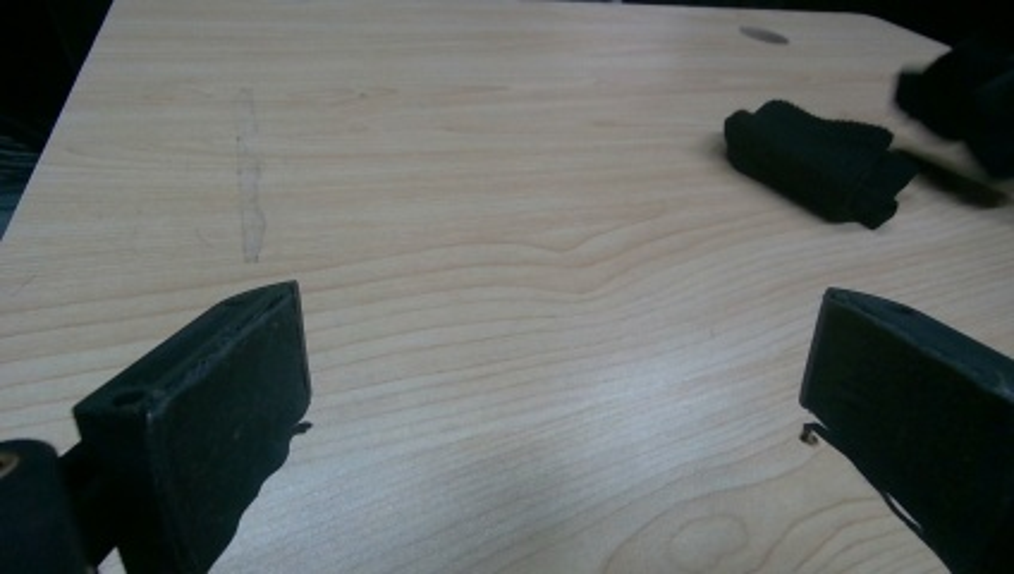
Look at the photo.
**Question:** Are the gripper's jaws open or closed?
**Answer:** The gripper's jaws are wide open.

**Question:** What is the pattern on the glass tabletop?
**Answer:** The tabletop has a wood-grain surface, not glass.

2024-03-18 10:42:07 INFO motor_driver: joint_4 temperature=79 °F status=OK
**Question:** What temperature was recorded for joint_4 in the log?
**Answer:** 79 °F

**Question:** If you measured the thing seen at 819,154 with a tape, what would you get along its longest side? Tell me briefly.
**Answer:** Around 9.7cm, longest side.

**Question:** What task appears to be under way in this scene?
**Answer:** Possibly reaching for a dark item; it is unclear.

